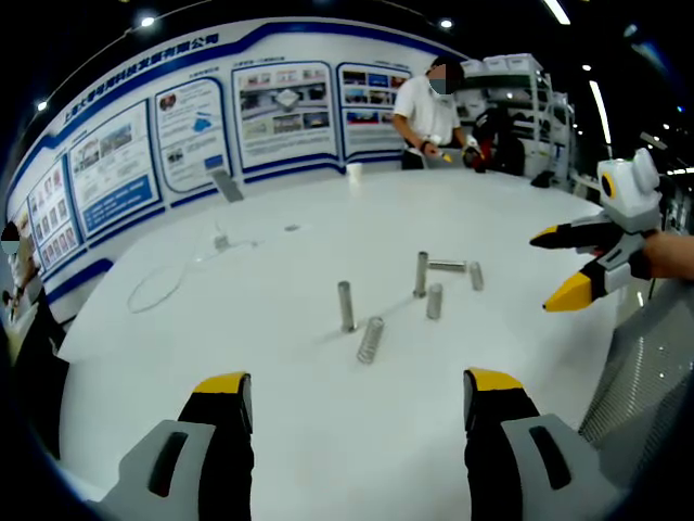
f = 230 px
<question>Identify whichever of the spot at (349, 233) and the spot at (307, 284) lies farther from the camera.</question>
<answer>The spot at (349, 233)</answer>
<question>For the log: distance between the spot at (275, 169) and the spot at (297, 375), in centimeters?</question>
<answer>About 215.1 cm</answer>
<question>The spot at (169, 360) is how far from the spot at (194, 212), in centimeters?</question>
<answer>About 211.7 cm</answer>
<question>camera distance: the spot at (297, 375) less than the spot at (194, 212)? Write 1 for yes and 0 for no.</question>
<answer>1</answer>
<question>Determine the additional camera distance of the spot at (356, 152) over the spot at (169, 360). Measure in centimeters.</question>
<answer>About 203.8 cm</answer>
<question>What's the range from the camera to the spot at (275, 169), in centimeters?</question>
<answer>About 196.3 cm</answer>
